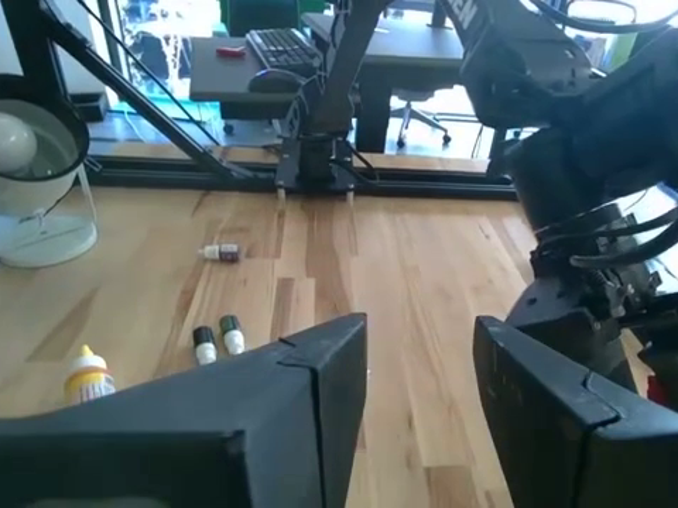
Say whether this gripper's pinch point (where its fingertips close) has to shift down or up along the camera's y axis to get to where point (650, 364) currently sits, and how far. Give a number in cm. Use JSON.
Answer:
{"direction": "down", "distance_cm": 4.8}

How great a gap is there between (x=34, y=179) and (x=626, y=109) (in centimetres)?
50.0

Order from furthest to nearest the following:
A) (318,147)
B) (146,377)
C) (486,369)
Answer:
(318,147) → (146,377) → (486,369)

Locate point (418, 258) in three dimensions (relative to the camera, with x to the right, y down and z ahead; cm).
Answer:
(10.8, 0.7, 60.5)

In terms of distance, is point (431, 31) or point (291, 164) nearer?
point (291, 164)

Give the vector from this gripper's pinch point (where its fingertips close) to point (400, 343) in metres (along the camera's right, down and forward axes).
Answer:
(0.044, 0.075, 0.367)

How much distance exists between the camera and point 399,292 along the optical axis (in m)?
0.546

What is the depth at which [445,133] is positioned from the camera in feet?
10.791

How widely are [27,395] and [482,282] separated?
0.479 m

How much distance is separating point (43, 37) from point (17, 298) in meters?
0.336

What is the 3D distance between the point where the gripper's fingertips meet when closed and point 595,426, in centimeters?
5.4

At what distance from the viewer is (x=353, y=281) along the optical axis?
559 millimetres

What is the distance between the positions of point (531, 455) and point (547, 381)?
13mm

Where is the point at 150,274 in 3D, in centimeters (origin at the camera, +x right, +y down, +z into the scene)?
(-21.8, 2.4, 55.6)

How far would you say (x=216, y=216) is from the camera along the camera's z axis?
0.672 metres

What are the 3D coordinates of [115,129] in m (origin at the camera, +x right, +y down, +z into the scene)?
(-1.419, -0.799, 3.059)

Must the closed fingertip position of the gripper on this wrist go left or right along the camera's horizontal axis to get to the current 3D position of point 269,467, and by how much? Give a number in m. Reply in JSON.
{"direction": "left", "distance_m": 0.028}

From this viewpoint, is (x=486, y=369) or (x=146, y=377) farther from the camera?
(x=146, y=377)

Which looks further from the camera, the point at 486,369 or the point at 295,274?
the point at 295,274

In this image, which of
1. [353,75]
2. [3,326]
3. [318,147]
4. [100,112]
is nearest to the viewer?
[3,326]

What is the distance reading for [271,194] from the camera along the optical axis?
0.739 meters

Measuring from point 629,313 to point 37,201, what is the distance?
549 mm

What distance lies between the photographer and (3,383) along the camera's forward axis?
420 millimetres

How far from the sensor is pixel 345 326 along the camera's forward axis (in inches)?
3.73

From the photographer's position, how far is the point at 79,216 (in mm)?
634

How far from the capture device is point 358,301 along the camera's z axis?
0.529 metres

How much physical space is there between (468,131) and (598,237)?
3.376 meters
